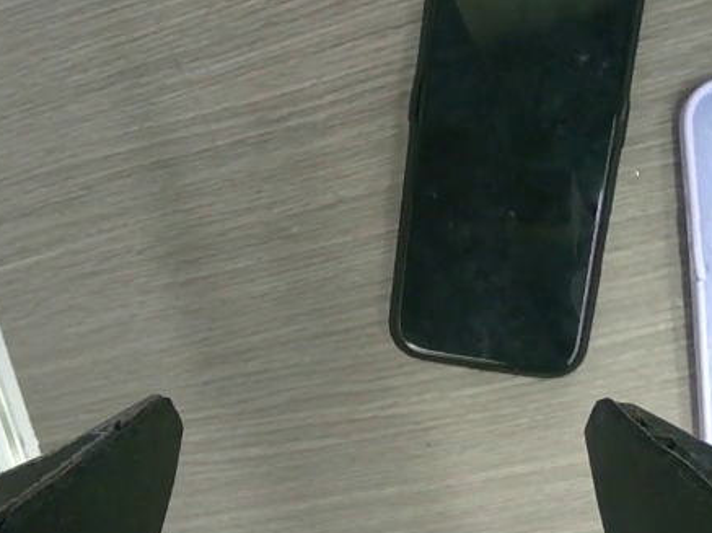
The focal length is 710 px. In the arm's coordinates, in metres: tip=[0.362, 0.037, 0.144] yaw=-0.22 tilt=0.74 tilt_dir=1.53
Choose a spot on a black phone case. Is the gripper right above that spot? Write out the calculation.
Black phone case: pixel (606, 204)
Where the gripper would land: (449, 328)
Offset right in the picture ≈ 0.056 m
Offset up in the picture ≈ 0.046 m
Picture right, in the arm's axes = (cos(yaw), sin(yaw)) = (cos(-0.22), sin(-0.22)) = (0.976, -0.218)
Picture up, in the arm's axes = (-sin(yaw), cos(yaw)) = (0.218, 0.976)
Move = offset right × picture right + offset up × picture up = 0.056 × (0.976, -0.218) + 0.046 × (0.218, 0.976) = (0.065, 0.033) m
New position = tip + move = (0.362, 0.037) + (0.065, 0.033) = (0.427, 0.070) m
Distance to move = √(0.065² + 0.033²) = 0.073 m
Lined up (within 0.02 m)? 0.073 ≥ 0.02, so no
